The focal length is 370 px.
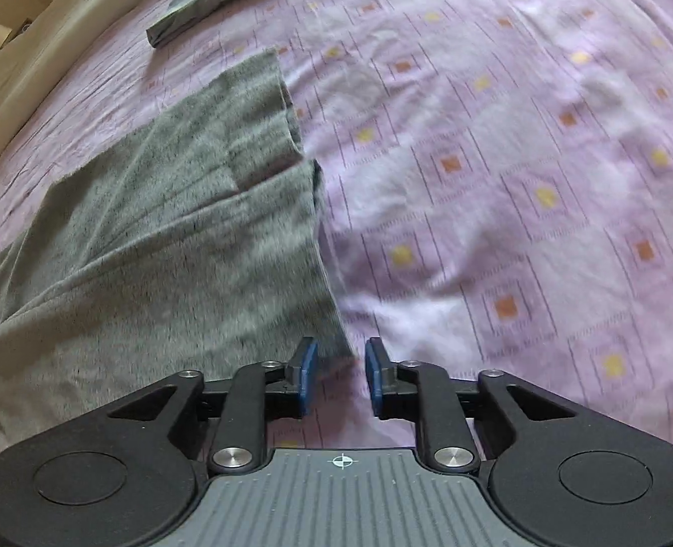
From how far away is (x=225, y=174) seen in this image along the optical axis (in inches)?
9.77

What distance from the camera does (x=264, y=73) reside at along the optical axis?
0.265m

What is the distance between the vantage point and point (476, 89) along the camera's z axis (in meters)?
0.194

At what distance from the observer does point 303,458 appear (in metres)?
0.059

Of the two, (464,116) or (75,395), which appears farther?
(75,395)

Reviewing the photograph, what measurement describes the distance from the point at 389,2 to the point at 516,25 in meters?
0.108

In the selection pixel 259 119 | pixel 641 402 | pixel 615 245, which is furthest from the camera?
pixel 259 119

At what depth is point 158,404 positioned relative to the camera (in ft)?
0.259

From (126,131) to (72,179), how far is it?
0.281ft

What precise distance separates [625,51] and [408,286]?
22.2 centimetres

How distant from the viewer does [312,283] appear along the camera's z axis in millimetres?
187

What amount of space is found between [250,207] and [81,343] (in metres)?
0.204

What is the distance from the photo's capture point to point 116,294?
0.253 m

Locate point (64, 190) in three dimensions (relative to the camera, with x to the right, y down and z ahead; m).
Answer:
(-0.313, -0.092, 0.339)

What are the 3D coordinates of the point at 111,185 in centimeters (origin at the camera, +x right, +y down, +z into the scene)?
(-22.4, -8.6, 31.7)

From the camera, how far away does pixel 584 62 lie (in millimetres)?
171

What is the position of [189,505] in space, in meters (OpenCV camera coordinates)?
(-0.022, 0.035, 0.046)

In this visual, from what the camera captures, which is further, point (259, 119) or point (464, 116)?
point (259, 119)

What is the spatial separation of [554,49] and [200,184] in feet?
0.873

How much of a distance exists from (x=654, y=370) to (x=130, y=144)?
0.440 meters

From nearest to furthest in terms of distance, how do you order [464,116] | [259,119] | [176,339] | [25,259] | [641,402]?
[641,402]
[464,116]
[176,339]
[259,119]
[25,259]

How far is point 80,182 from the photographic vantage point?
1.109 ft

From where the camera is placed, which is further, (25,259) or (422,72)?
(25,259)
